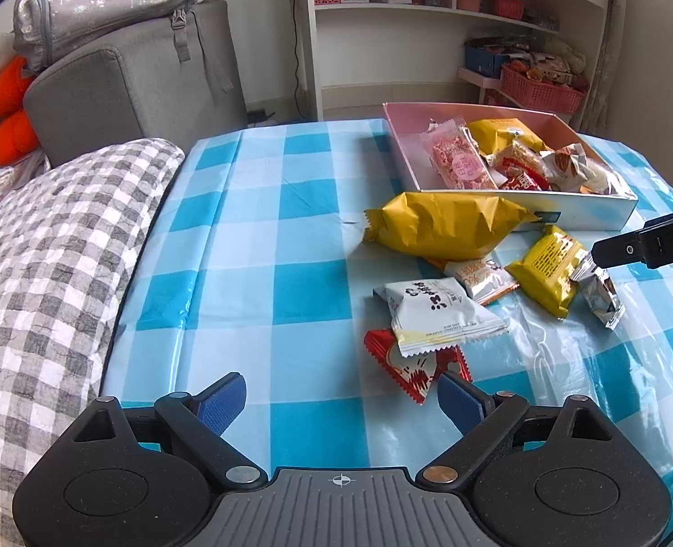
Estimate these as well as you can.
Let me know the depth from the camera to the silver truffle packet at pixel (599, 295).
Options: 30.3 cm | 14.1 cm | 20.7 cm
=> 20.7 cm
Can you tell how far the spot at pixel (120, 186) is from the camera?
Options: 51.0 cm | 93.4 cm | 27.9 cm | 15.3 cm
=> 27.9 cm
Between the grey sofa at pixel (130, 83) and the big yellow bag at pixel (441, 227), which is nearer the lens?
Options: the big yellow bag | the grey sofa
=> the big yellow bag
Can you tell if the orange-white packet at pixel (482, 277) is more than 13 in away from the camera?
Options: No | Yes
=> No
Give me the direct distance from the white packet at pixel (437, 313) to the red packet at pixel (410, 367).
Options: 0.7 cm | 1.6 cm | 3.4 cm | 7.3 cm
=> 3.4 cm
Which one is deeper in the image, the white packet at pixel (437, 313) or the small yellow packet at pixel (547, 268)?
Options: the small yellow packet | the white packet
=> the small yellow packet
